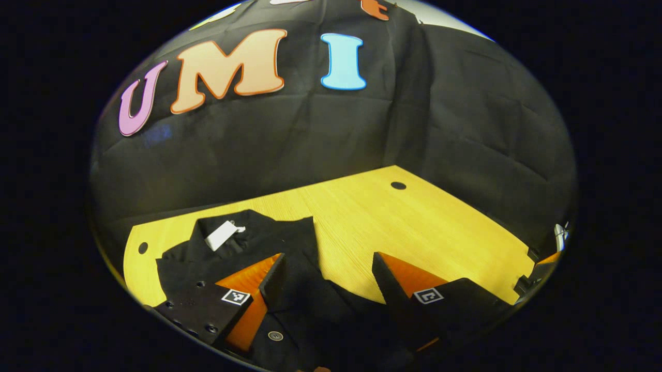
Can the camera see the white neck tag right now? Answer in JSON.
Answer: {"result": true}
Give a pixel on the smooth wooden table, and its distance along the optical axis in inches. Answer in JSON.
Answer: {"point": [414, 227], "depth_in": 13.3}
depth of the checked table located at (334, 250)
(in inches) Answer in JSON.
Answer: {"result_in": null}
